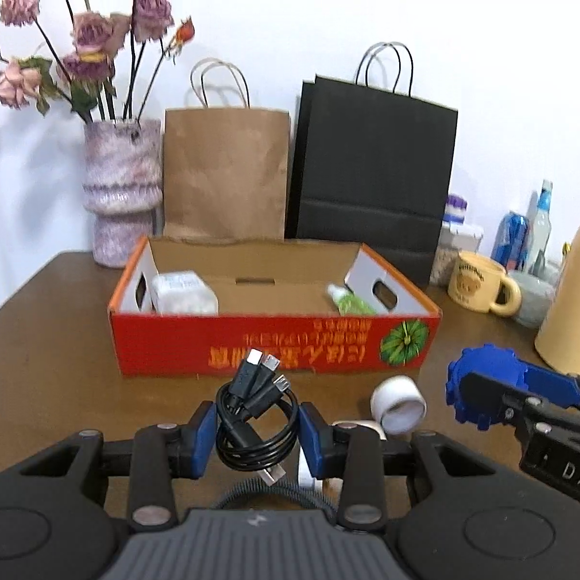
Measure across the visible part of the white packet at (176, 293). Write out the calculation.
Physical size ~ 7.3 cm
Endpoints: (151, 293), (214, 293)
Size in the image = 214 - 151 = 63 px
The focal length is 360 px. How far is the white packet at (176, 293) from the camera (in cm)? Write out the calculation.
Distance = focal length * physical size / size in the image = 360 * 7.3 / 63 = 41.7 cm
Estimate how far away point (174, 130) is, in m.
0.524
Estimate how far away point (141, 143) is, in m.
0.471
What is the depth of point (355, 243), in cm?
56.1
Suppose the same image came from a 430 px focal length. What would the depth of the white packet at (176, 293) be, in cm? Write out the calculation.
Distance = focal length * physical size / size in the image = 430 * 7.3 / 63 = 49.8 cm
